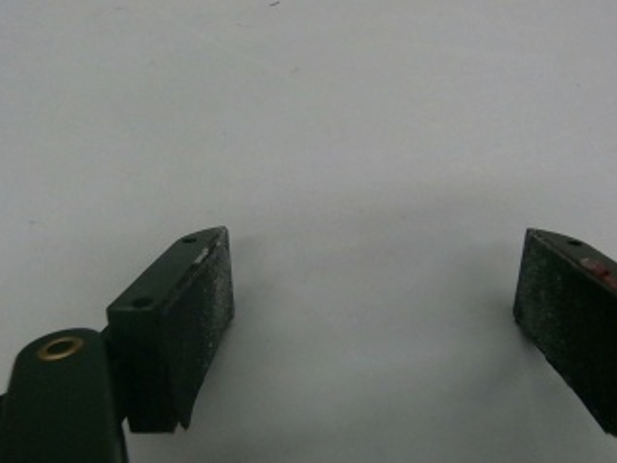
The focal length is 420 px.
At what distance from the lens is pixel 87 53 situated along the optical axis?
0.166 m

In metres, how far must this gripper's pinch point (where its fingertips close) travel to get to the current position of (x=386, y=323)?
0.018

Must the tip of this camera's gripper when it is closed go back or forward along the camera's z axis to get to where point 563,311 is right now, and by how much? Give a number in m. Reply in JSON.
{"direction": "back", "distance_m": 0.036}

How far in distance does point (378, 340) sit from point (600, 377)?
0.052m

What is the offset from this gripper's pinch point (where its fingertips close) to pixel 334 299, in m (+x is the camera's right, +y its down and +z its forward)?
(-0.009, 0.011, 0.002)

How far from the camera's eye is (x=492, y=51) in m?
0.153

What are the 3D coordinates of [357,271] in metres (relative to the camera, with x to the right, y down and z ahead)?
(0.014, 0.011, 0.118)

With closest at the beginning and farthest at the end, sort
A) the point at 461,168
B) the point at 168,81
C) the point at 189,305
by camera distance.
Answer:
the point at 189,305 → the point at 461,168 → the point at 168,81

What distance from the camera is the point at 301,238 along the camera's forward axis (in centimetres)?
12.3

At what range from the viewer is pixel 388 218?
0.405 ft

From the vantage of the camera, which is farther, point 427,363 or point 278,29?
point 278,29

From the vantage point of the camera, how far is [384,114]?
5.58 inches

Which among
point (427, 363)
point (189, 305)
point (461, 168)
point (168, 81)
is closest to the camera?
point (189, 305)

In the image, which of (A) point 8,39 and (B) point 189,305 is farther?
(A) point 8,39

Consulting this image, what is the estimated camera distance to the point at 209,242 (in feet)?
0.288

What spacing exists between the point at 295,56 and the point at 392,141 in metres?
0.053

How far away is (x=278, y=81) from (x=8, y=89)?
0.099 meters

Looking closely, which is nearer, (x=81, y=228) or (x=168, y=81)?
(x=81, y=228)

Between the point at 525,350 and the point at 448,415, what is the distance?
0.088 ft

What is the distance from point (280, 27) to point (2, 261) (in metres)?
0.125

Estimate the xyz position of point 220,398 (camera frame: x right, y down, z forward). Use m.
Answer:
(-0.022, 0.042, 0.106)

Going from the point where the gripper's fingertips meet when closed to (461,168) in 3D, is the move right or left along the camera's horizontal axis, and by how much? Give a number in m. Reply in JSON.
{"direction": "right", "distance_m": 0.032}

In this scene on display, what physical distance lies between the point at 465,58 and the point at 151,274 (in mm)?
136

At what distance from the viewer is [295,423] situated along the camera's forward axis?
0.102 m

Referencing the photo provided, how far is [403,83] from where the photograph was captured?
5.83 inches

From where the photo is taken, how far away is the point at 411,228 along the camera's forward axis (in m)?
0.122

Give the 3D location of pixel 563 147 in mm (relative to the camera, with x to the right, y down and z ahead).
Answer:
(83, -27, 130)
